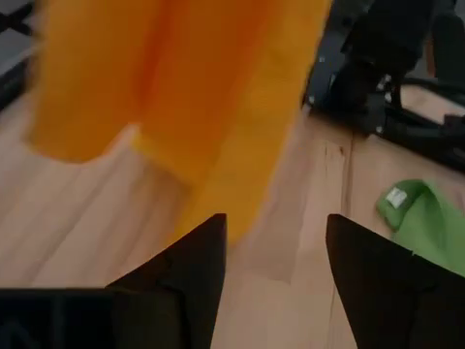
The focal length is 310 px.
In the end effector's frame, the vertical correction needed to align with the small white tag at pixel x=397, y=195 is 0.102 m down.
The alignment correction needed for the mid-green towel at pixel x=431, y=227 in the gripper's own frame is 0.202 m to the right and 0.128 m down.
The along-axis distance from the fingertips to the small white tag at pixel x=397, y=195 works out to 0.271 m.
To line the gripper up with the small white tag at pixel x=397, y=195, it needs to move 0.172 m to the right.
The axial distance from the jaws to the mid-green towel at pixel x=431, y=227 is 0.235 m.
